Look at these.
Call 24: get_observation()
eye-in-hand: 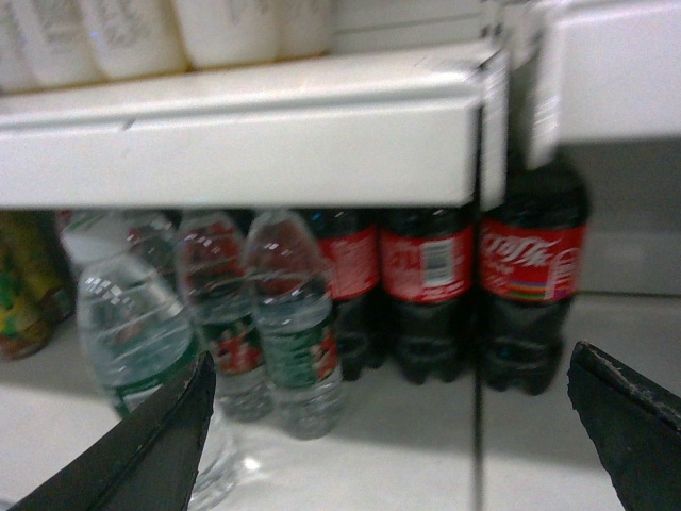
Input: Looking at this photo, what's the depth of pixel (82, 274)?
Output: 9.4 in
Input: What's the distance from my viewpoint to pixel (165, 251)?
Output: 12.7 in
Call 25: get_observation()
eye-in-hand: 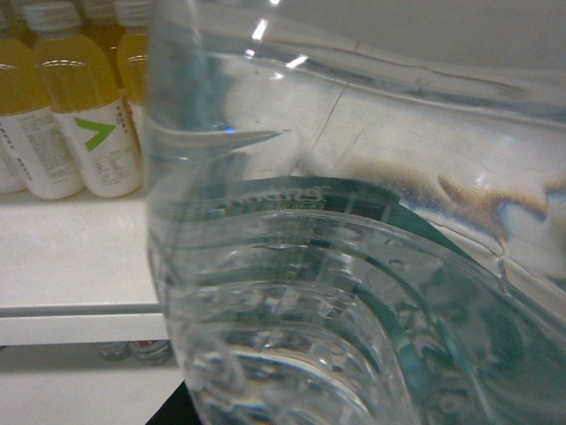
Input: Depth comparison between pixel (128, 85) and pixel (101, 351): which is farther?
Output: Pixel (101, 351)
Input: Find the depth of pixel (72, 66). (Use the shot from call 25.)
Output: 12.5 in
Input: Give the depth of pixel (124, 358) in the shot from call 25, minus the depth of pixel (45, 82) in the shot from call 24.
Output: 8.8 in
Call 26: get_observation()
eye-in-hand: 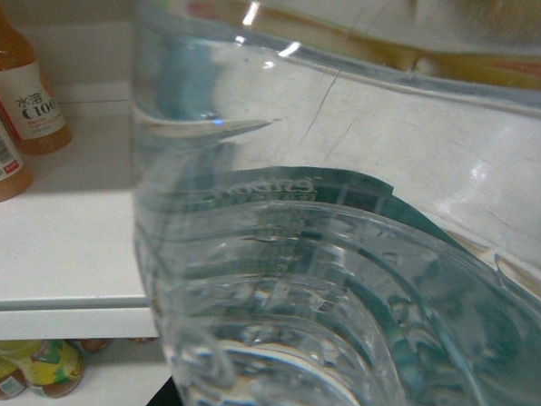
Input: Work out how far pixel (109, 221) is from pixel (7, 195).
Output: 5.2 in
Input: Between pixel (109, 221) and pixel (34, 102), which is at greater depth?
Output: Pixel (34, 102)
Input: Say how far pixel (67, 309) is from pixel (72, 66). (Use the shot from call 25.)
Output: 8.4 in
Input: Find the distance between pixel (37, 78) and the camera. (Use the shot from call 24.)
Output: 12.7 in
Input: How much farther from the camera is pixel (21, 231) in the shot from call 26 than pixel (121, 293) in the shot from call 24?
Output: 3.9 in
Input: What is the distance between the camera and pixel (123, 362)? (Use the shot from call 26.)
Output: 21.0 in
